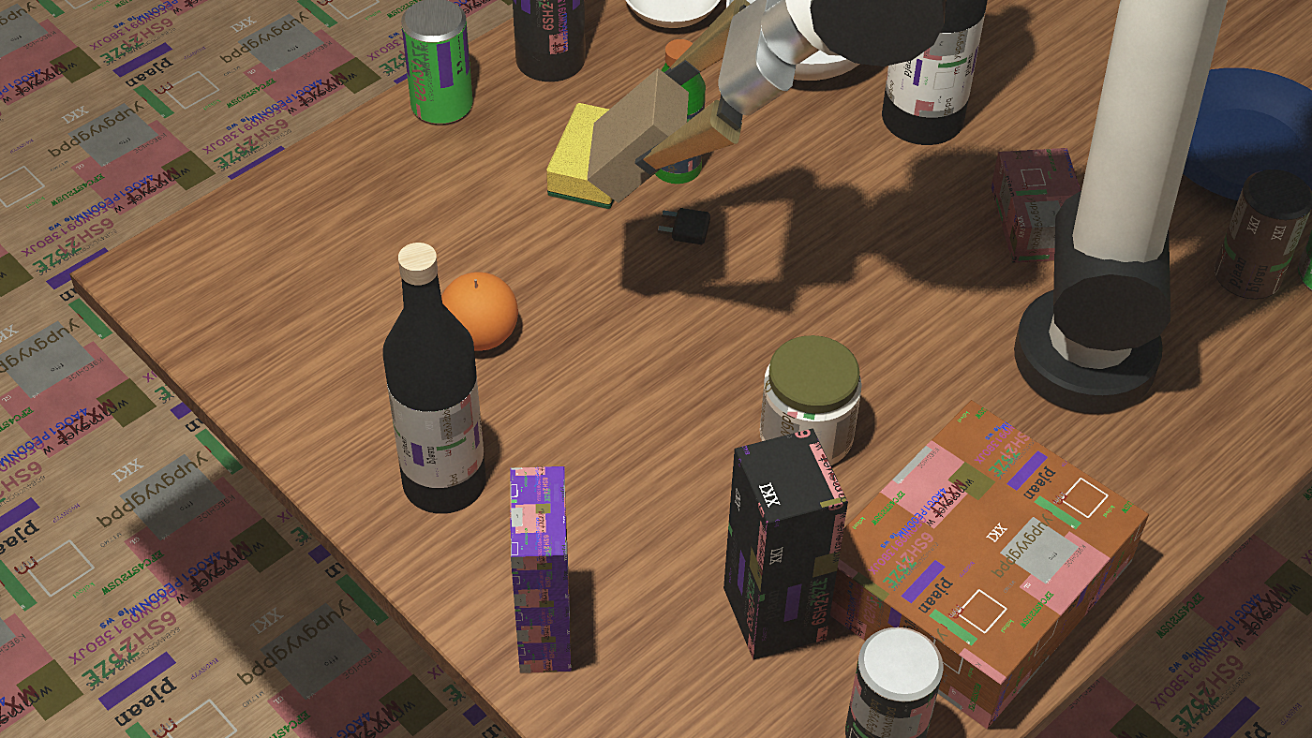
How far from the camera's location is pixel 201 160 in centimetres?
312.5

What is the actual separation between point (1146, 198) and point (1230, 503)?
1.027ft

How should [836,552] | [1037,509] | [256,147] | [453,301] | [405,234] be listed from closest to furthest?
[836,552], [1037,509], [453,301], [405,234], [256,147]

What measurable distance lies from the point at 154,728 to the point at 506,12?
144.4cm

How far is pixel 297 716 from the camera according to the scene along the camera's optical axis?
249.7cm

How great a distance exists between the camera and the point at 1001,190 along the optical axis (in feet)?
6.423

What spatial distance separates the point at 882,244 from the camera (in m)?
1.946

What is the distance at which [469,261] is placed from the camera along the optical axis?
75.74 inches

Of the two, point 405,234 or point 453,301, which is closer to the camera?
point 453,301

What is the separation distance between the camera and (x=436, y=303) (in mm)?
1553

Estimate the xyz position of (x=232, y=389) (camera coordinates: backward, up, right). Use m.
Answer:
(-1.819, -0.019, -0.398)

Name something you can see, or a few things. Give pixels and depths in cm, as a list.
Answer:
- bottle [433,392]: 159.7 cm

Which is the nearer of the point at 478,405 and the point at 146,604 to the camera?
the point at 478,405

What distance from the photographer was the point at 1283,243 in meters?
1.840

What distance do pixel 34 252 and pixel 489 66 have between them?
1195 millimetres

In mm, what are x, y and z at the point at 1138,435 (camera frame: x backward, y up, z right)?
(-1801, -61, 449)

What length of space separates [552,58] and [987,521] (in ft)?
2.411

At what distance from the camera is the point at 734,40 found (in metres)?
1.610
